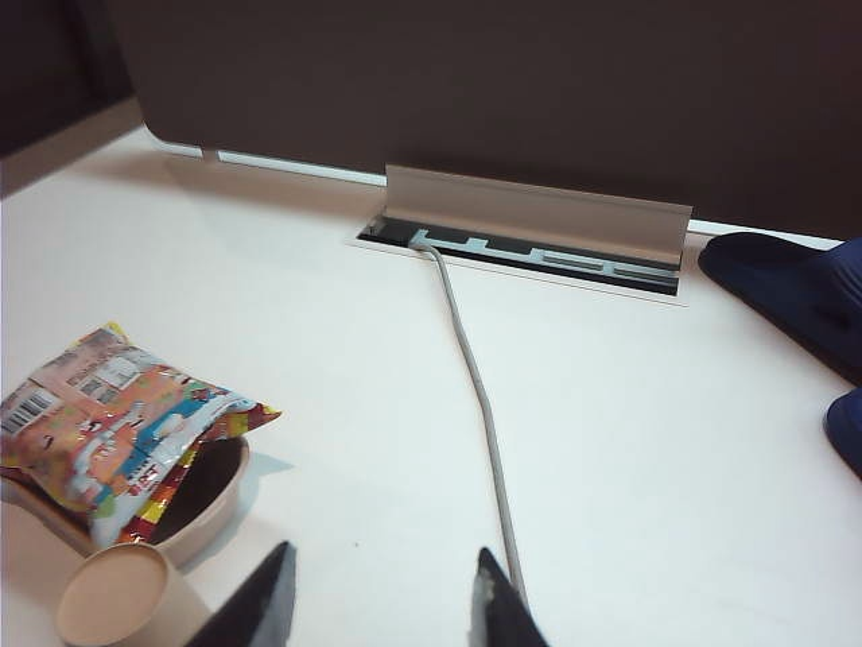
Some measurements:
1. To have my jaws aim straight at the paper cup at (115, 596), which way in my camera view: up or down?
Down, as the camera sees it.
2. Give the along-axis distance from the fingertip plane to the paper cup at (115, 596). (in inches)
Around 4.6 inches to go.
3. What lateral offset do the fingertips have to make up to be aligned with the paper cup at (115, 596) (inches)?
About 5.8 inches left, I think.
